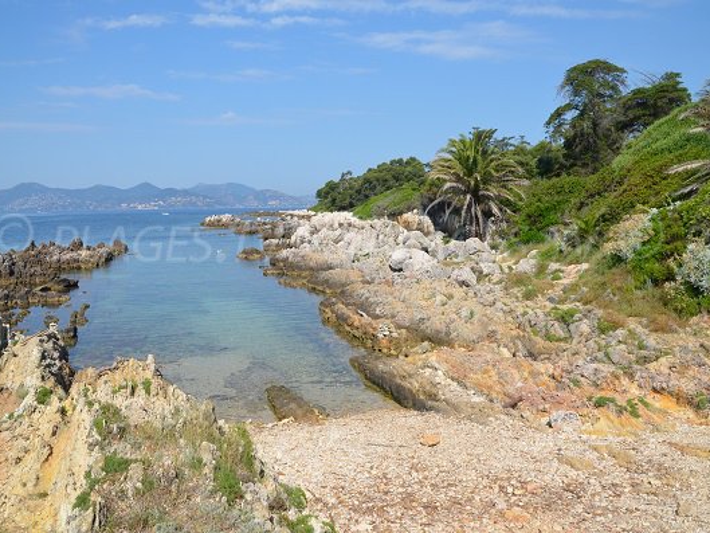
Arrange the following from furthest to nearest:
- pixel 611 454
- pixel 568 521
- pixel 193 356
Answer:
pixel 193 356 → pixel 611 454 → pixel 568 521

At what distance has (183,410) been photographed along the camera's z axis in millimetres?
9511

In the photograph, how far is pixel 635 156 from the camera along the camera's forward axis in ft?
114

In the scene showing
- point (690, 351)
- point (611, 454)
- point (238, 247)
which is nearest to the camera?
point (611, 454)

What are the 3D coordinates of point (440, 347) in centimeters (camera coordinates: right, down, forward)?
(306, 287, 2084)

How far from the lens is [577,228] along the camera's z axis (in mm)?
27353

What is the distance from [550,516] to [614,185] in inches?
998

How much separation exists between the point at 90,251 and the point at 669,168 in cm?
4807

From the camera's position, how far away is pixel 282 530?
8.01 meters

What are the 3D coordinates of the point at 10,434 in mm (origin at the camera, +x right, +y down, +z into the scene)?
(-6400, 3115, 11004)

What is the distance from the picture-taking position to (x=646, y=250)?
823 inches

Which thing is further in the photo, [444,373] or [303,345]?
[303,345]

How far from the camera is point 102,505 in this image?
743 centimetres

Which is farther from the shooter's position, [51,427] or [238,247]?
[238,247]

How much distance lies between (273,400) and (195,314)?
15.3 metres

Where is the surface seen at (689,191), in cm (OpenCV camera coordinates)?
(1386, -312, 2409)

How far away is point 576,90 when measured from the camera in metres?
45.6

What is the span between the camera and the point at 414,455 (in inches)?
484

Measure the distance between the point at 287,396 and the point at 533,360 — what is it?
7545mm

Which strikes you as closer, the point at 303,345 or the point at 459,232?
the point at 303,345

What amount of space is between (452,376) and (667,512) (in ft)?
25.9

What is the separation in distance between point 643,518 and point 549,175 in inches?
1710

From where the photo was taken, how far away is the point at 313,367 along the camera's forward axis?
70.4 ft
